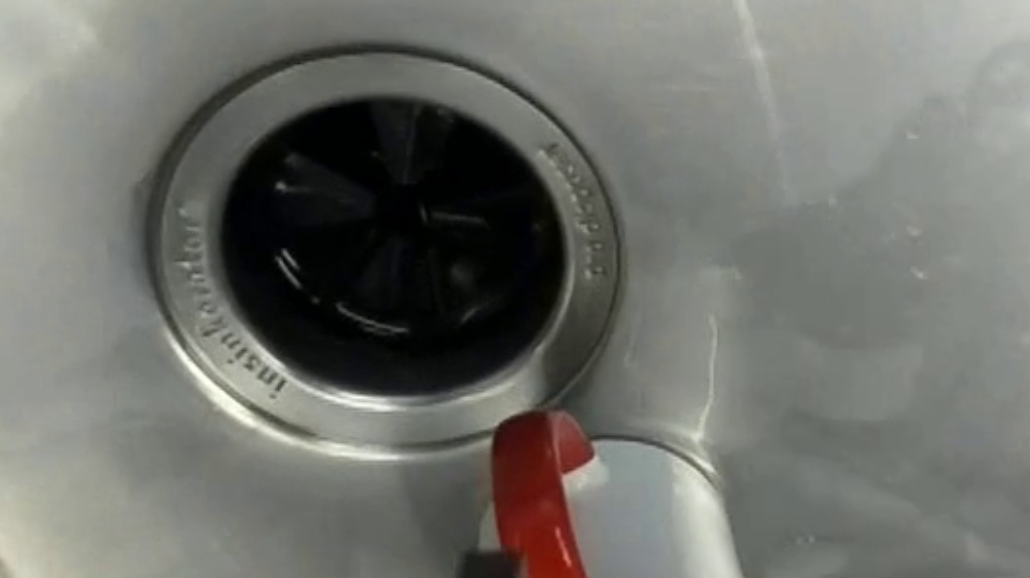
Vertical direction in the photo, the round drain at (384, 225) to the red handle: down.
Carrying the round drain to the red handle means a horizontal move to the right in the frame.
